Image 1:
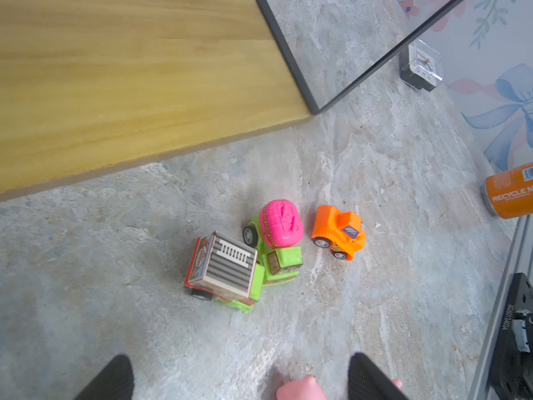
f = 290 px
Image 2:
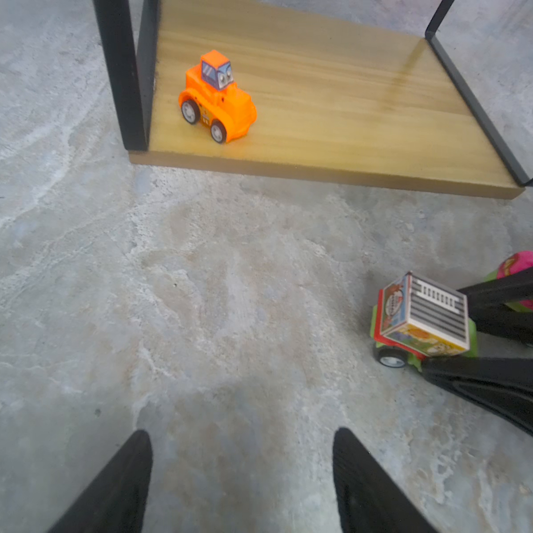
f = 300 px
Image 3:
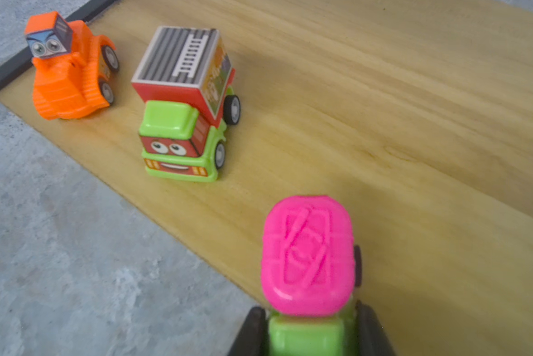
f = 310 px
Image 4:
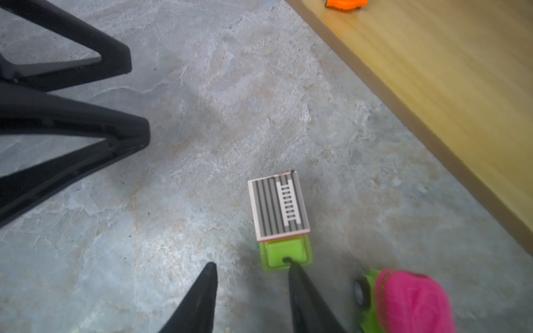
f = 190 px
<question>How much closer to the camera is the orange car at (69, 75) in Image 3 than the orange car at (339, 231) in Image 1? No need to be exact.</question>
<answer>91 mm</answer>
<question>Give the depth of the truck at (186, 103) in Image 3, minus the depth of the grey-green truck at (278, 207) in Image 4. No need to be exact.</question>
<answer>21 mm</answer>
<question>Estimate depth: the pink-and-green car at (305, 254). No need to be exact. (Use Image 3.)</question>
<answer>around 79 mm</answer>
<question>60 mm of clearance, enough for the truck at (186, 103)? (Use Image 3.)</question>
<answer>yep</answer>
